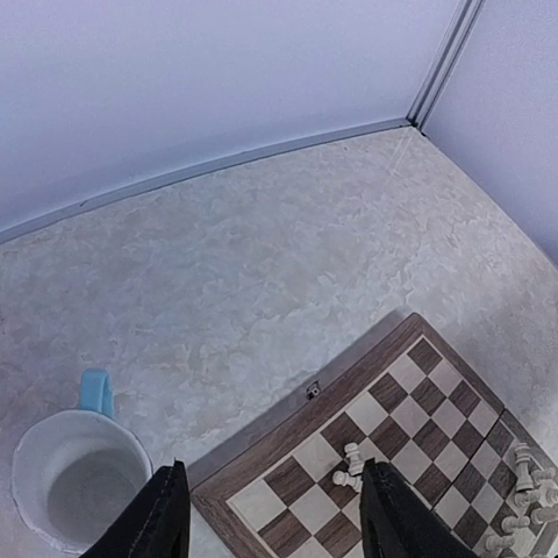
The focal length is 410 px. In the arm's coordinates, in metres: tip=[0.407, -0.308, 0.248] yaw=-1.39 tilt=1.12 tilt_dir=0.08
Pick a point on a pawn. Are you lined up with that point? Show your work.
Pawn: pixel (341, 479)
Spot straight below the gripper: (213, 527)
Error right in the picture ≈ 0.095 m
Error up in the picture ≈ 0.036 m
Picture right, in the arm's axes = (cos(yaw), sin(yaw)) = (cos(-1.39), sin(-1.39)) = (0.180, -0.984)
Picture up, in the arm's axes = (-sin(yaw), cos(yaw)) = (0.984, 0.180)
Move = error right × picture right + error up × picture up = 0.095 × (0.180, -0.984) + 0.036 × (0.984, 0.180) = (0.053, -0.087) m
Target = tip + move = (0.407, -0.308) + (0.053, -0.087) = (0.460, -0.395) m
Length of the move = √(0.053² + (-0.087)²) = 0.102 m
Lined up (within 0.02 m)? 0.102 ≥ 0.02, so no
